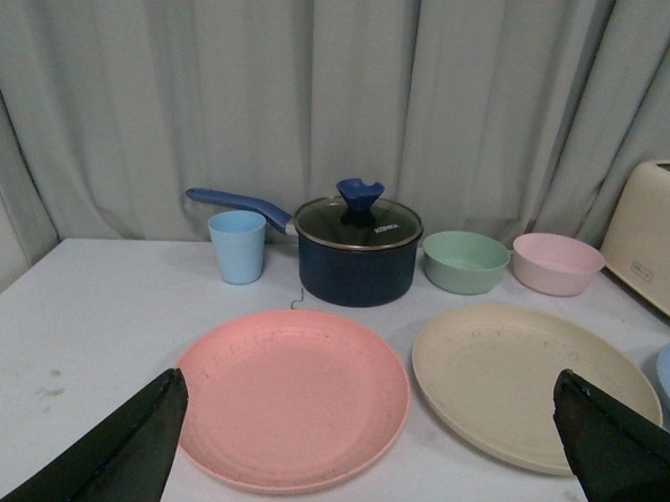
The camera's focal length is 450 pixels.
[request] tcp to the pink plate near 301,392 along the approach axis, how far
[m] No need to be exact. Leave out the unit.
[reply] 0.25
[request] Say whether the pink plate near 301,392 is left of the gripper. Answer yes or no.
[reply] Yes.
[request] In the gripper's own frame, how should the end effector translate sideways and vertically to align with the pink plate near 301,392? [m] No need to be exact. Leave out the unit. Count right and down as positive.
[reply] [-0.03, 0.25]
